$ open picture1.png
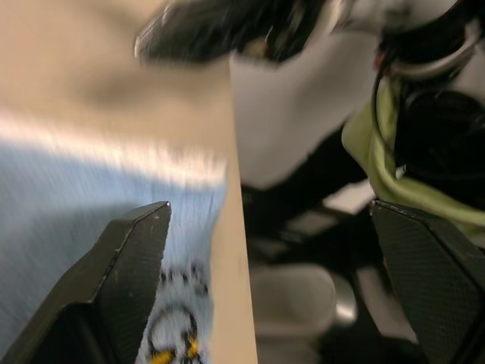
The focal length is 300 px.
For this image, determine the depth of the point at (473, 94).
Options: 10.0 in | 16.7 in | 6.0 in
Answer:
10.0 in
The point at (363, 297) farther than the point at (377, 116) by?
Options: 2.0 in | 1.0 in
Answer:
2.0 in
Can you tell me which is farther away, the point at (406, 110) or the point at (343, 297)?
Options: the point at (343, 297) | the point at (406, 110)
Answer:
the point at (343, 297)
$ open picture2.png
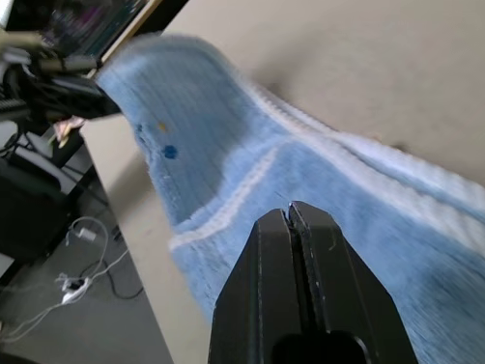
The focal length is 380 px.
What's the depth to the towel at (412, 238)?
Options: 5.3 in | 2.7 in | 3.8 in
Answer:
5.3 in
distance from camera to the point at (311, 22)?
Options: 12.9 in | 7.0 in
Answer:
12.9 in
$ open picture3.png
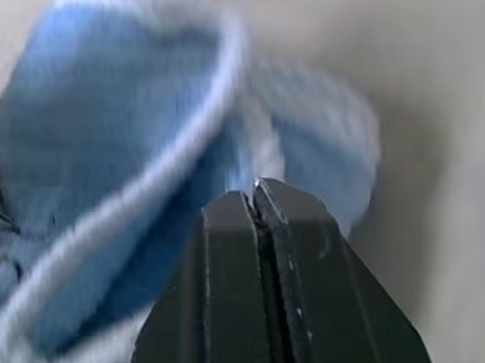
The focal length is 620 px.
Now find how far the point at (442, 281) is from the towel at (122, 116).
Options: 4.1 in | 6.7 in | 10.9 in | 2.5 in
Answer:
4.1 in
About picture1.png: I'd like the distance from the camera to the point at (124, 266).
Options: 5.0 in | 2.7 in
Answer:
2.7 in
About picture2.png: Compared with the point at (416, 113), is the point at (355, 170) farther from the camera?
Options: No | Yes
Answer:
No
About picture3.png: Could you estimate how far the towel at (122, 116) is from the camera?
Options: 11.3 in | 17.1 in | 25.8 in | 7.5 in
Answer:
7.5 in
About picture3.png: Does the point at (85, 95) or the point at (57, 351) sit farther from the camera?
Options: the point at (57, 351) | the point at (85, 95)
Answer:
the point at (85, 95)
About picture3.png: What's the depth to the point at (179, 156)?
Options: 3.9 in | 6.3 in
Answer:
6.3 in
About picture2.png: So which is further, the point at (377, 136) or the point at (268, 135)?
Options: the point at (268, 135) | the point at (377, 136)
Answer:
the point at (268, 135)
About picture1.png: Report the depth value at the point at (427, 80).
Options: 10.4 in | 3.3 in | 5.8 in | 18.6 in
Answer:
10.4 in
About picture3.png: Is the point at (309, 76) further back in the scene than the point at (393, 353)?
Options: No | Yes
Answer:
Yes
